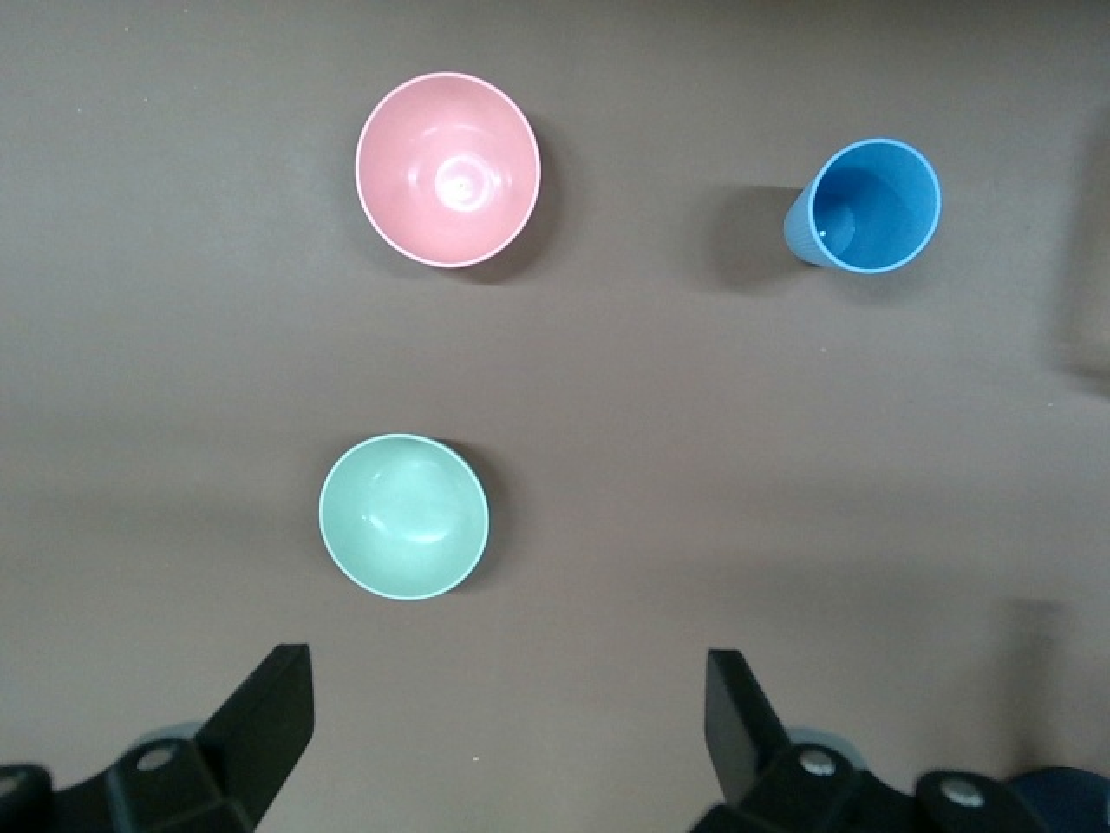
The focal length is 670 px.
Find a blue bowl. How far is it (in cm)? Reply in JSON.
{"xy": [403, 502], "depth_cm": 57.8}
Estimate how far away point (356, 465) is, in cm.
55.2
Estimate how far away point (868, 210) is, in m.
0.501
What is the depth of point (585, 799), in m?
0.620
